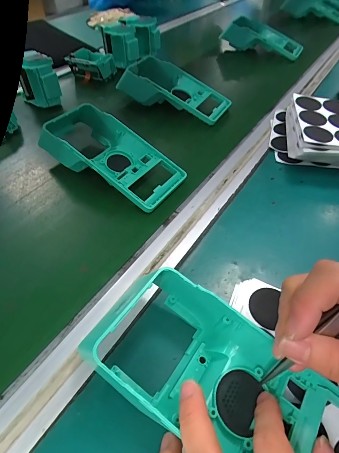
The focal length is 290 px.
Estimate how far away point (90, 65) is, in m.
0.551
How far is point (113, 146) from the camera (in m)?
0.335
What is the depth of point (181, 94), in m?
0.464
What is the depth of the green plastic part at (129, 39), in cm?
60.6
